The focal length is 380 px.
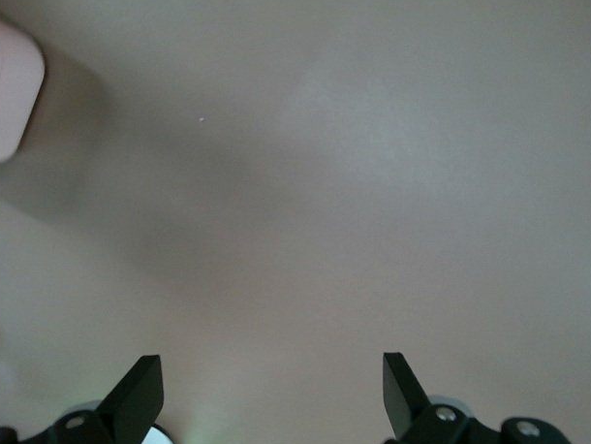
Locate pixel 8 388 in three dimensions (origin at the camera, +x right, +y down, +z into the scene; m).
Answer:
(-0.530, 0.307, 0.687)

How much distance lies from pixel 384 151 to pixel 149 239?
382 mm

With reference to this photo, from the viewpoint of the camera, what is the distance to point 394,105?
51.3 cm

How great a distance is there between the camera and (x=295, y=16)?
49.6 centimetres

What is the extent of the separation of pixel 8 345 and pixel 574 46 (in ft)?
3.267

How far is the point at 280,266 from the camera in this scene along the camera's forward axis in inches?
23.03

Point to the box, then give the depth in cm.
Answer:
(10, 86), 46.5 cm

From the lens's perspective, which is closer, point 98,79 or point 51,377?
point 98,79

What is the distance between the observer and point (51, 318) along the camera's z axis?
64.2 centimetres

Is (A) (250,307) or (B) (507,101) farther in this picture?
(A) (250,307)

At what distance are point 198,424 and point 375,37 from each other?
0.696m

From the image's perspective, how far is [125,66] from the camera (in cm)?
52.8

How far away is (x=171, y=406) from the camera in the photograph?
669 millimetres

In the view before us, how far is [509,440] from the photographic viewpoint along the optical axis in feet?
0.304

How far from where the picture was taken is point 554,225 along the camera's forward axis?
1.758 feet

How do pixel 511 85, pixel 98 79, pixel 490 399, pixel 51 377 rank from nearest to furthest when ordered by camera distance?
1. pixel 511 85
2. pixel 98 79
3. pixel 490 399
4. pixel 51 377

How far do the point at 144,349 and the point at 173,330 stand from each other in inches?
2.69

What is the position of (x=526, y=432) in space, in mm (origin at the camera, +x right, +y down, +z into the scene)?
(58, 53, 92)
